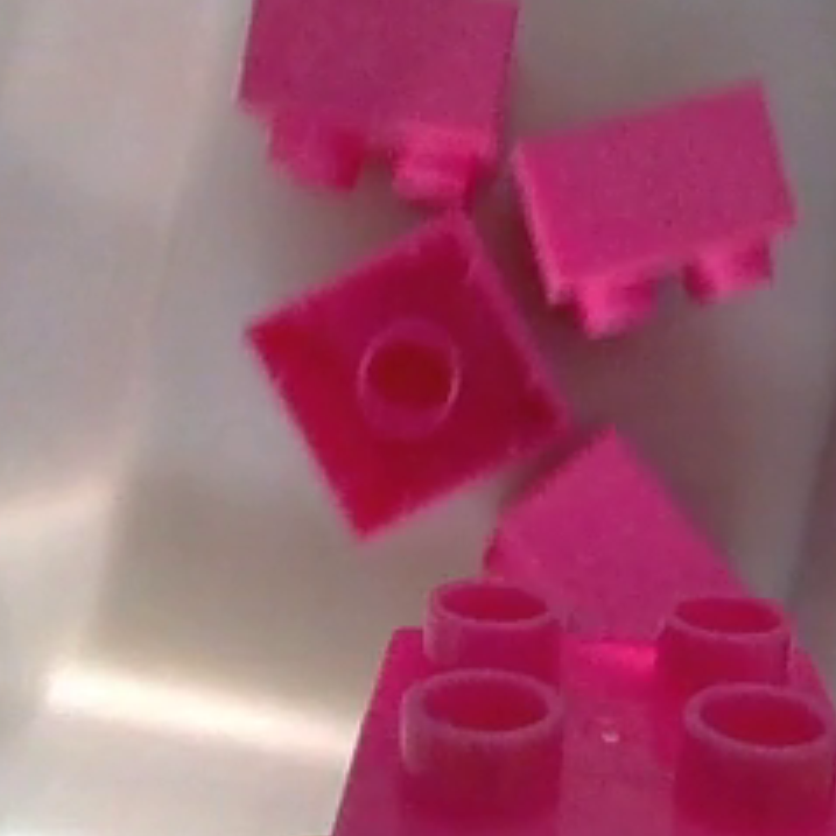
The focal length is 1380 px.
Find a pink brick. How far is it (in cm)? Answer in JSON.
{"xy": [411, 376], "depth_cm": 17.6}
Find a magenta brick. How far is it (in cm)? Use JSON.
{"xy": [596, 533], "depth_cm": 16.9}
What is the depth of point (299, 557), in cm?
19.8
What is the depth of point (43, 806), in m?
0.16
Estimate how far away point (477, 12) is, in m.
0.17
